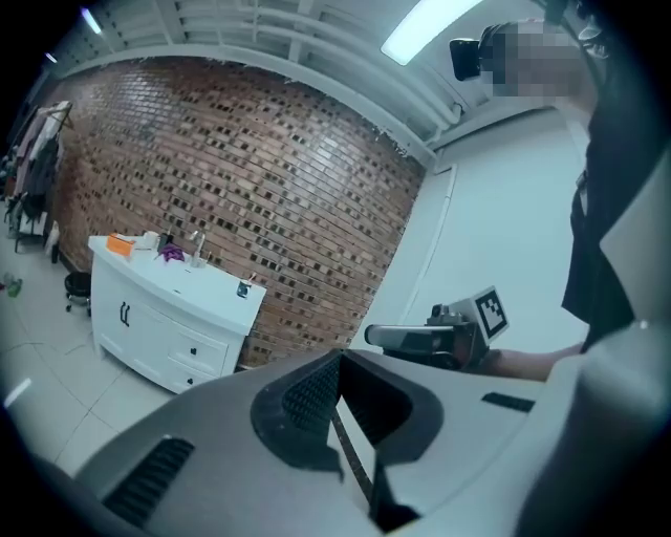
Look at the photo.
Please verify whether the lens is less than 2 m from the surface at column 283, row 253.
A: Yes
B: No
A
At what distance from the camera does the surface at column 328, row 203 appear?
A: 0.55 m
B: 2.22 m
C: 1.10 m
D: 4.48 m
C
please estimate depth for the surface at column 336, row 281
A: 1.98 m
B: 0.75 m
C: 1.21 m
C
